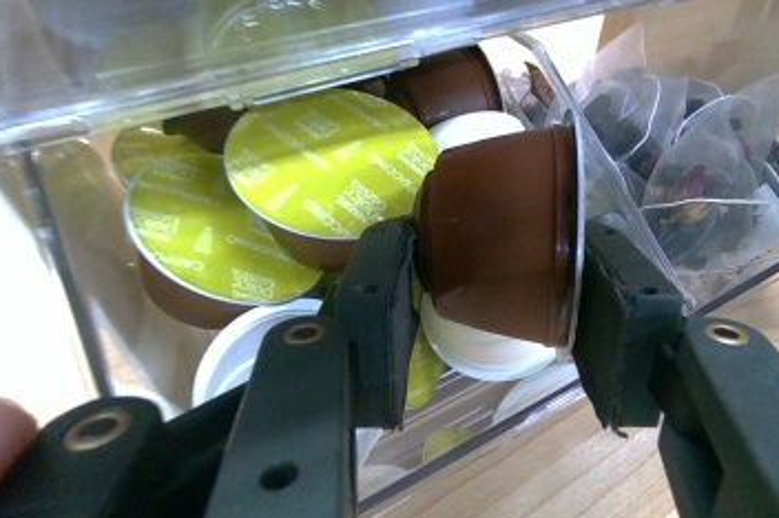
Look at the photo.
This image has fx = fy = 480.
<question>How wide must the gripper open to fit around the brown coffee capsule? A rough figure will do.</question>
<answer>Maybe 3 centimeters.</answer>
